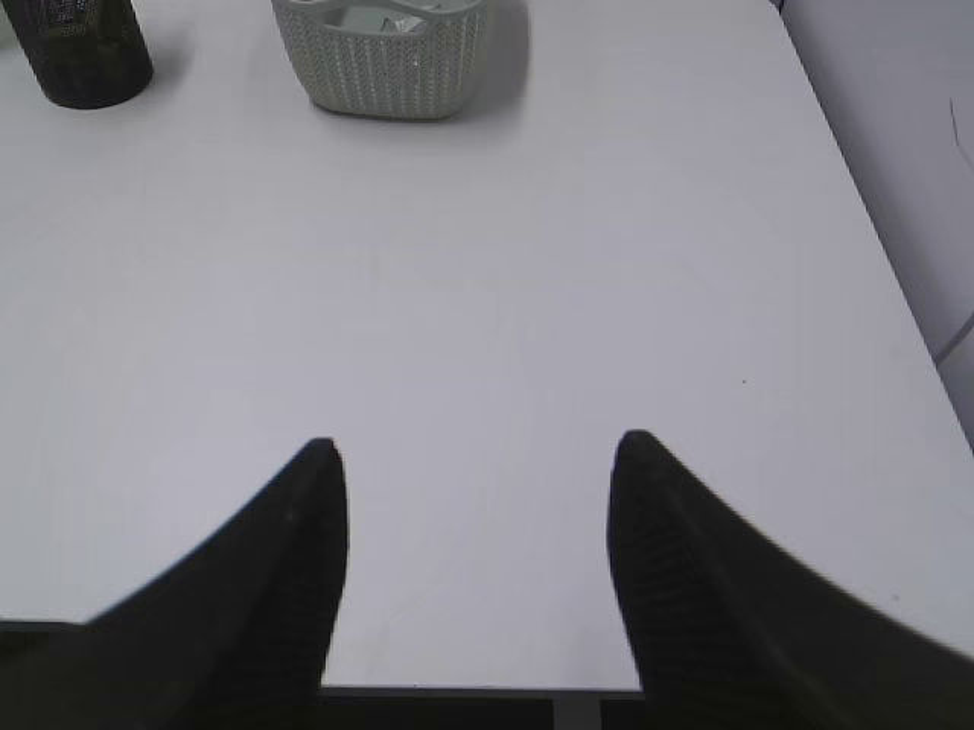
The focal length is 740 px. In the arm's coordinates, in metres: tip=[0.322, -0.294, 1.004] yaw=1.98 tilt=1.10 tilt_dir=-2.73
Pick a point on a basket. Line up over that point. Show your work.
Basket: at (399, 69)
Spot straight below the gripper: below the picture
Error right in the picture ≈ -0.048 m
Error up in the picture ≈ 0.388 m
Picture right, in the arm's axes = (cos(yaw), sin(yaw)) = (cos(1.98), sin(1.98)) = (-0.398, 0.917)
Picture up, in the arm's axes = (-sin(yaw), cos(yaw)) = (-0.917, -0.398)
Move = error right × picture right + error up × picture up = -0.048 × (-0.398, 0.917) + 0.388 × (-0.917, -0.398) = (-0.337, -0.198) m
Target = tip + move = (0.322, -0.294) + (-0.337, -0.198) = (-0.015, -0.492) m
Distance to move = √((-0.337)² + (-0.198)²) = 0.391 m
Lined up before moving (within 0.02 m)? 0.391 ≥ 0.02, so no
